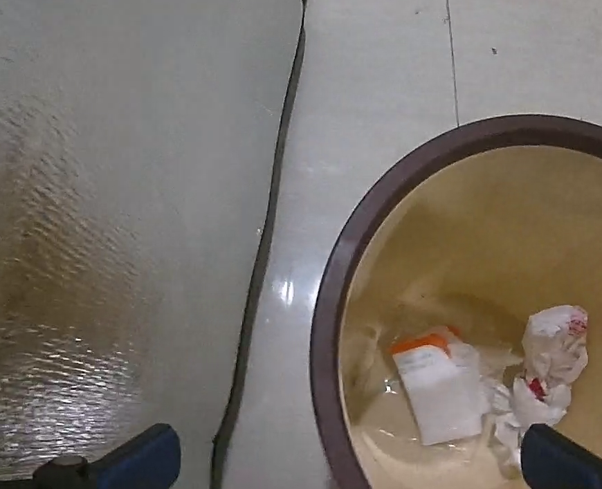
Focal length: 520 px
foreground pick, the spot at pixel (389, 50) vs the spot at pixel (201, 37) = spot at pixel (201, 37)
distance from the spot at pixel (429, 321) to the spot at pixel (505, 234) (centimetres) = 11.7
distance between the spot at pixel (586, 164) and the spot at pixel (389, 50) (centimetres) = 37.7
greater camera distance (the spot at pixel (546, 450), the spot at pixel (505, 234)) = spot at pixel (505, 234)
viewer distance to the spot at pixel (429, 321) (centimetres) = 41.4
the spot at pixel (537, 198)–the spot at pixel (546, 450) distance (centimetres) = 21.1
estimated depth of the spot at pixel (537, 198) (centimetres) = 28.6
